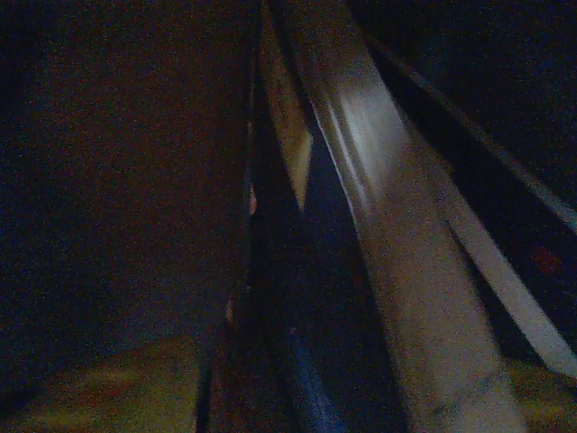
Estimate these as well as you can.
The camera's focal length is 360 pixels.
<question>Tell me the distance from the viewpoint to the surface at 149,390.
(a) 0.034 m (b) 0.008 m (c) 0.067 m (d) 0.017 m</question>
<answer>c</answer>
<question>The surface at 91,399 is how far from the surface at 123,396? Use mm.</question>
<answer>6 mm</answer>
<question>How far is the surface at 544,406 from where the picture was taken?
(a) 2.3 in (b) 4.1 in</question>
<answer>a</answer>
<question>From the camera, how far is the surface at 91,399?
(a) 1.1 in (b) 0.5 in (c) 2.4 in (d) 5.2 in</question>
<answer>c</answer>
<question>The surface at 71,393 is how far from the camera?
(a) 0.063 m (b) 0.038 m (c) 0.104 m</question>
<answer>a</answer>
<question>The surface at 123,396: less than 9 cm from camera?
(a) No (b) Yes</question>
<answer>b</answer>
